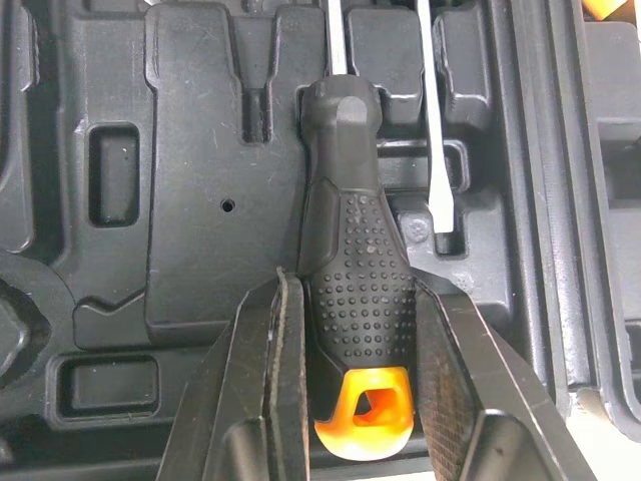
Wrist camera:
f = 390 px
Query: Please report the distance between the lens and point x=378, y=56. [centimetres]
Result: About 11.6 cm.
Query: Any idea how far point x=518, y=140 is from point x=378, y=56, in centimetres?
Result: About 4.7 cm.
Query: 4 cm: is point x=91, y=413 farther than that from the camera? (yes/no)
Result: Yes.
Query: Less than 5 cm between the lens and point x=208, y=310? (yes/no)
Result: No.
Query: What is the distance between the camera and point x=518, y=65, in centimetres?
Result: About 11.2 cm.
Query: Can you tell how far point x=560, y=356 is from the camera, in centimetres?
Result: About 10.3 cm.
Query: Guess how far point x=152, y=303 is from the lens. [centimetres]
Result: About 10.1 cm.
